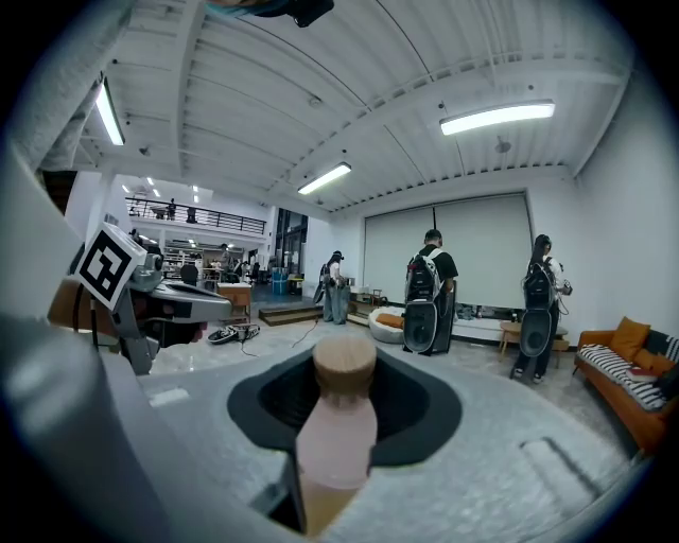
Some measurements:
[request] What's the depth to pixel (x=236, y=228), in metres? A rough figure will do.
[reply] Roughly 7.2 m.
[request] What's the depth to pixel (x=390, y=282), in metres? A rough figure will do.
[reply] Roughly 3.8 m.
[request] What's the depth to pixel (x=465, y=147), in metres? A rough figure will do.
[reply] Roughly 1.7 m.
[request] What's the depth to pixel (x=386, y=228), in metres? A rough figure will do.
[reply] Roughly 3.9 m.
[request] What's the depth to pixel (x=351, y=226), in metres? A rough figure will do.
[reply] Roughly 4.5 m.
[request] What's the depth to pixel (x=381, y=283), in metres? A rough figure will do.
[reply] Roughly 4.0 m.
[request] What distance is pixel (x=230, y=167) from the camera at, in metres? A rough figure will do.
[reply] 2.4 m.
